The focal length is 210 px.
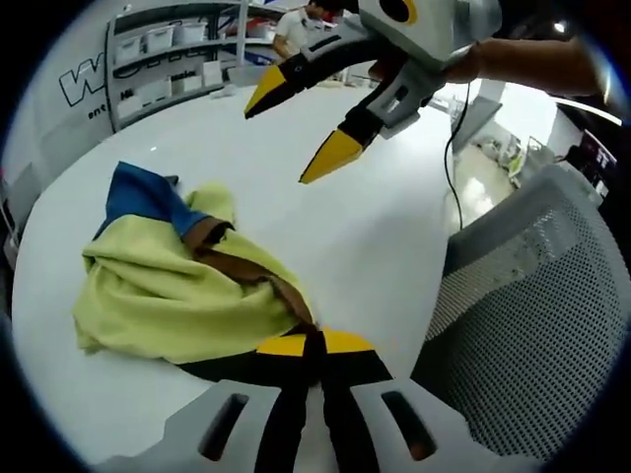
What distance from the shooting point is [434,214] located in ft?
0.84

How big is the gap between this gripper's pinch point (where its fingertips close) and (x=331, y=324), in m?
0.03

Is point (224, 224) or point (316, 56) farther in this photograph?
point (224, 224)

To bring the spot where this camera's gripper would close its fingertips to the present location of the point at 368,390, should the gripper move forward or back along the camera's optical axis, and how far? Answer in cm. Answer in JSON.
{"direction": "back", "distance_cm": 7.1}

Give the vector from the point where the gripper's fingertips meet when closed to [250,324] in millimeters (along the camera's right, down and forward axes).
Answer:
(-43, 8, 1)

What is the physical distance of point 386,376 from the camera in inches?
2.39

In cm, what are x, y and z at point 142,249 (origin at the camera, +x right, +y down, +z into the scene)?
(-14.0, 1.1, 12.2)

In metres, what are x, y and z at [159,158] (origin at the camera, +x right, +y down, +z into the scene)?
(-0.319, -0.156, 0.305)

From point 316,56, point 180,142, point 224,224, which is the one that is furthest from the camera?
point 180,142

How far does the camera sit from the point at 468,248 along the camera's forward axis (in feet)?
0.68

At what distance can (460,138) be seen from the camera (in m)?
0.70

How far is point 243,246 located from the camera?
164mm

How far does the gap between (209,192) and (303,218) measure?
0.353 ft

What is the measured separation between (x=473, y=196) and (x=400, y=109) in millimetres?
2557

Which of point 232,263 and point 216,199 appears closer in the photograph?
point 232,263

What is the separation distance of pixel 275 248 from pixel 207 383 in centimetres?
13.1

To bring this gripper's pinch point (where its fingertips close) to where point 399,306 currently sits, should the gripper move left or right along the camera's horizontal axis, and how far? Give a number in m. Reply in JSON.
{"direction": "right", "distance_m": 0.071}

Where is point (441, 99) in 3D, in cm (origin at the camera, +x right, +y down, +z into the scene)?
(229.5, -258.4, 281.1)

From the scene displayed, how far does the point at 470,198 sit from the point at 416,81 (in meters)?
2.45

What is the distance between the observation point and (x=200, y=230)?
0.512 feet

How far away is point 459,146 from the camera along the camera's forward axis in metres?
0.68

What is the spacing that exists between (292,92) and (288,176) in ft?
0.49

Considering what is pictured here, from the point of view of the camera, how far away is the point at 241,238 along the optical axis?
16.7 centimetres

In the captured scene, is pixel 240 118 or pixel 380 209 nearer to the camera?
pixel 380 209

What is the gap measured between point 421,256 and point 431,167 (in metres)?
0.26

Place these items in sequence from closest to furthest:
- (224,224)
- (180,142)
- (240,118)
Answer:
(224,224), (180,142), (240,118)

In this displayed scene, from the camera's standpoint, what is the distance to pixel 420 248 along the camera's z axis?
0.21 metres
